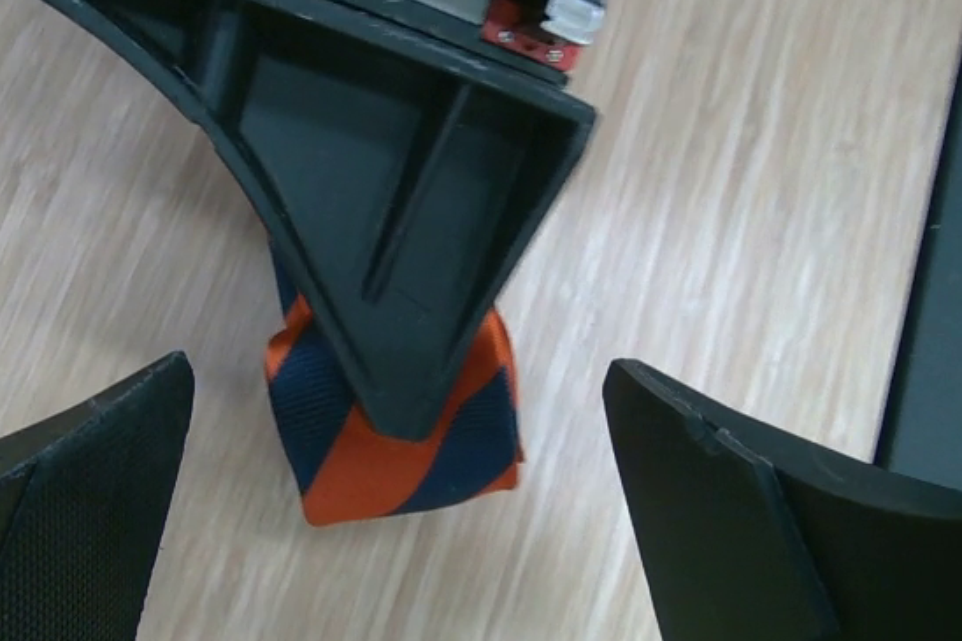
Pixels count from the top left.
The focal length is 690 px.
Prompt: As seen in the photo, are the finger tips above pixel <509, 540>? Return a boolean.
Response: True

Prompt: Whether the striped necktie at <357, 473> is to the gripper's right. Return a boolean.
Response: False

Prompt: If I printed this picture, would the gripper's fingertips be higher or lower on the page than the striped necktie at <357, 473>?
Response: Higher

